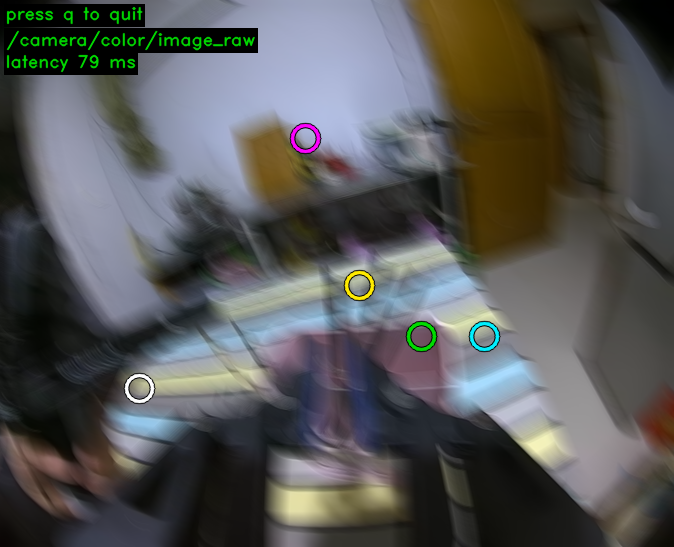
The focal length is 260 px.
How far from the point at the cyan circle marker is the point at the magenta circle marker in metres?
1.472 m.
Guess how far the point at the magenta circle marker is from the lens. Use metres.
1.376 m.
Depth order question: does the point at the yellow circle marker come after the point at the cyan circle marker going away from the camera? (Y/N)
Y.
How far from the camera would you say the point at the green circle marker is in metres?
0.201 m.
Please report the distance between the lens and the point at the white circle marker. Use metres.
0.415 m.
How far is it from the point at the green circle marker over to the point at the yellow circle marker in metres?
0.302 m.
